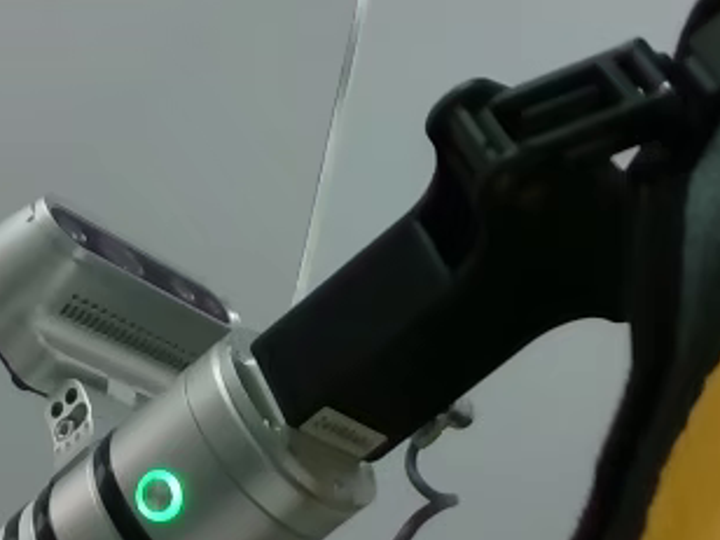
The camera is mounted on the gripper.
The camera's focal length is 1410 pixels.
### Depth reading at the surface at [679, 106]?
0.320 meters

### Estimate the distance from the camera to the surface at [47, 496].
0.388 meters

### depth from camera for the surface at [340, 291]
0.354 meters

### How far is the surface at [569, 190] from where the picture was taken?
0.321 meters

### The surface at [569, 190] from the surface at [679, 106], distance?
0.030 meters

